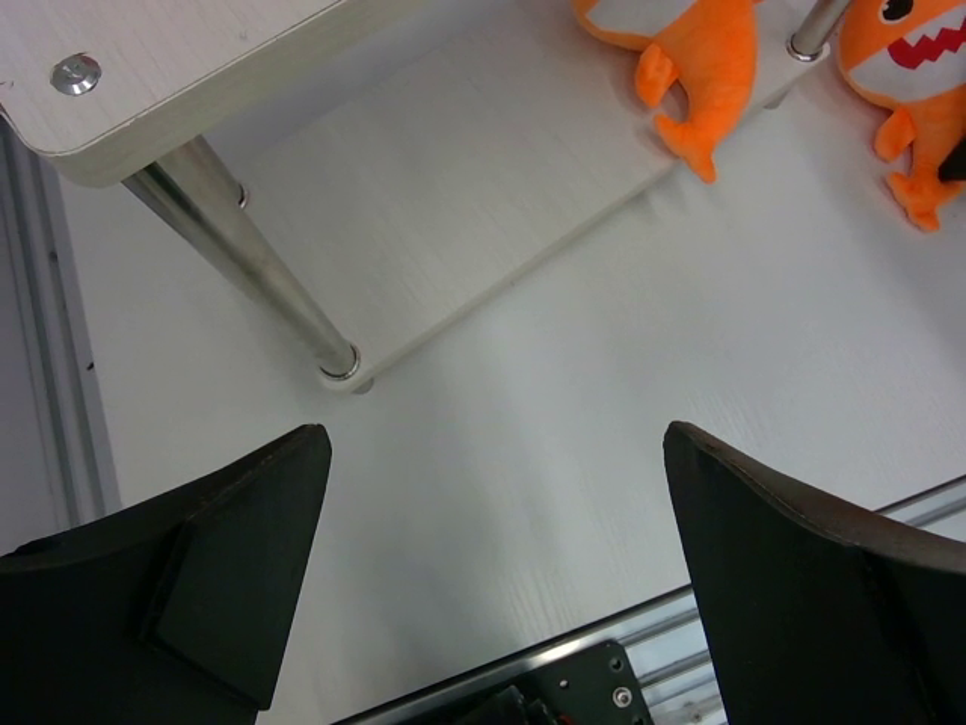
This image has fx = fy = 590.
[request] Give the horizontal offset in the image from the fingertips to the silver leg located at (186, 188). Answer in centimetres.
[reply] 9.5 cm to the left
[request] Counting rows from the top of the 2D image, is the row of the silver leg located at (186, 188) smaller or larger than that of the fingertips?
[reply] smaller
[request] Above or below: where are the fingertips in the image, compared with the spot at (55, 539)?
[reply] above
